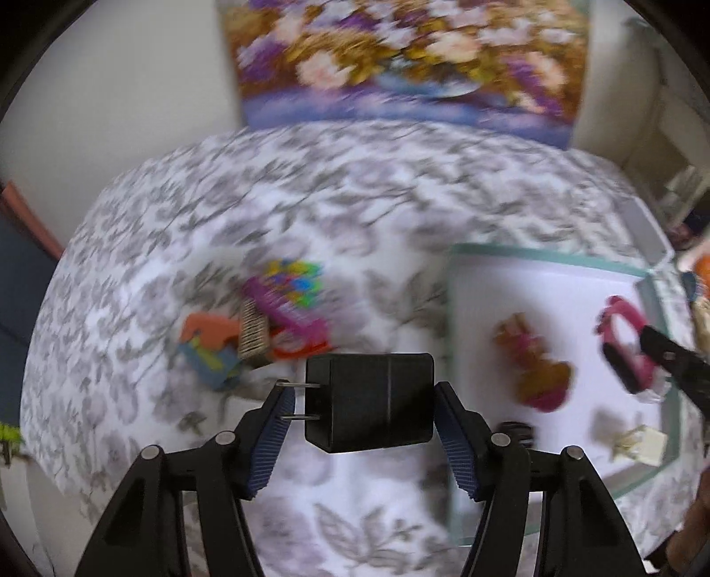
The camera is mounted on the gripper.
At what distance from the camera does the black charger at column 369, row 402 appear? Give it in centimeters.
9.7 cm

Estimate how far from the lens the tray at column 550, row 260 is. Give it in centimeters.
20.8 cm

Verify: the point at column 473, row 531 has smaller depth from the camera than the point at column 388, row 270. Reply YES or NO.
YES

Guess how far the point at column 545, row 463 is from the lens. Give it in centimeters.
6.2 cm

I want to know how far the point at column 125, row 283 is from the camera. Give it in centimeters.
25.4 cm

